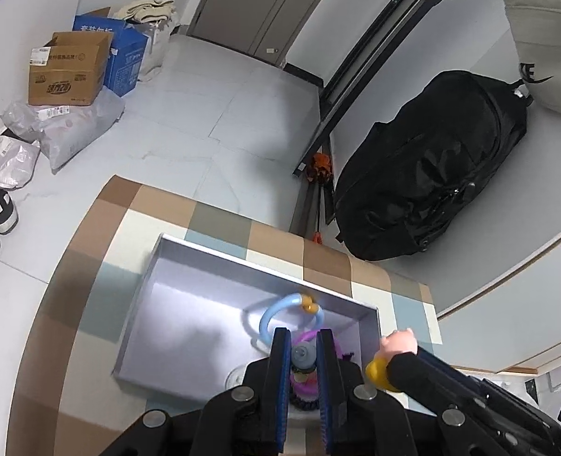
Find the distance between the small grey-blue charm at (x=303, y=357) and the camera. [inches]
4 in.

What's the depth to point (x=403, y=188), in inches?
18 in.

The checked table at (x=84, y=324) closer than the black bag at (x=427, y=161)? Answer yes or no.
Yes.

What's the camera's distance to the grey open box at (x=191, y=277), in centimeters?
21 cm.

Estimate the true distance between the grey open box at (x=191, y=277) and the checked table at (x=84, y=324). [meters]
0.09 m.

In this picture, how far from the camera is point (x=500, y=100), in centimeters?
34 cm.

